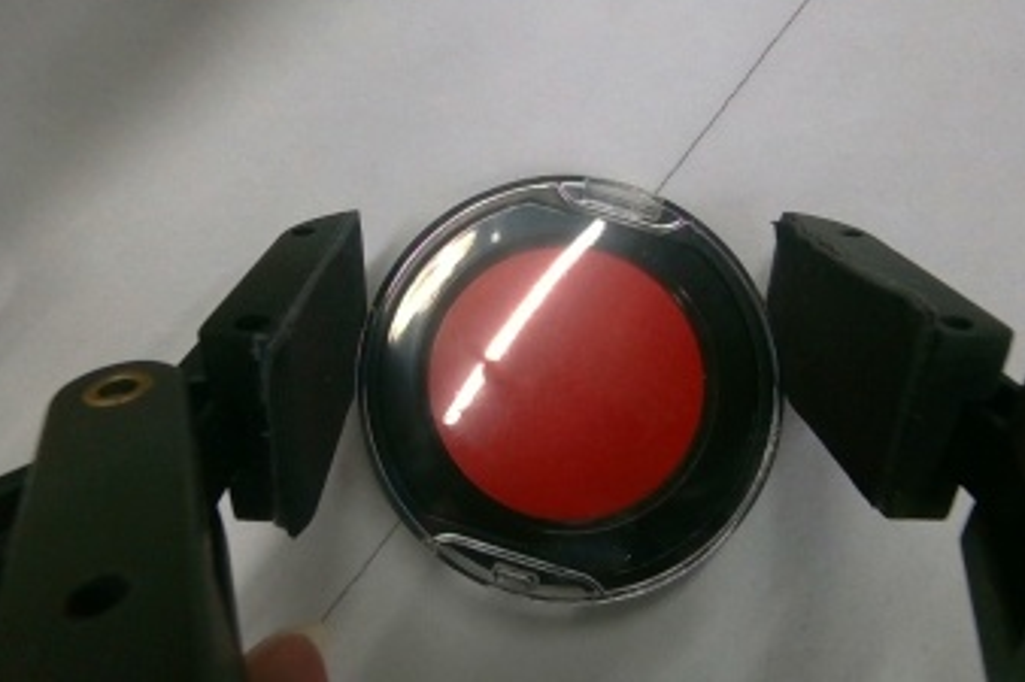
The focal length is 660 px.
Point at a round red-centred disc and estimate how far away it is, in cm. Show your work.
Position in the image: (565, 362)
Opposite edges: (429, 386), (702, 386)
Size in pixels = 702 - 429 = 273 px
Physical size ≈ 4.0 cm
Depth = focal length * physical size / size in pixels = 660 * 4.0 / 273 = 9.7 cm
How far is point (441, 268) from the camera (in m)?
0.10
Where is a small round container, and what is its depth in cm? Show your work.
Position in the image: (571, 401)
Opposite edges: (571, 177), (571, 598)
Size in pixels = 598 - 177 = 421 px
Physical size ≈ 6.2 cm
Depth = focal length * physical size / size in pixels = 660 * 6.2 / 421 = 9.7 cm
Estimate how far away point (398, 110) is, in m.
0.11
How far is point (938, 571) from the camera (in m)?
0.10
